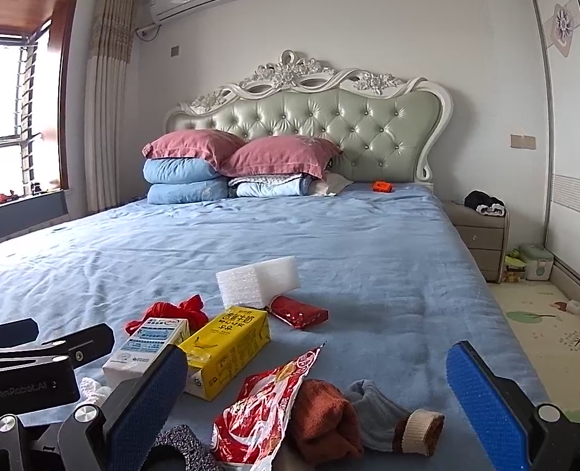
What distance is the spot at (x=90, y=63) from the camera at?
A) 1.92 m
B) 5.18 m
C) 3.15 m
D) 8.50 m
A
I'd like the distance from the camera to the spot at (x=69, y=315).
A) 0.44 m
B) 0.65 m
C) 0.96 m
A
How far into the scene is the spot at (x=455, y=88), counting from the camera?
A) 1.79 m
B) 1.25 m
A
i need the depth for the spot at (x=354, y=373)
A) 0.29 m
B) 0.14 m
A
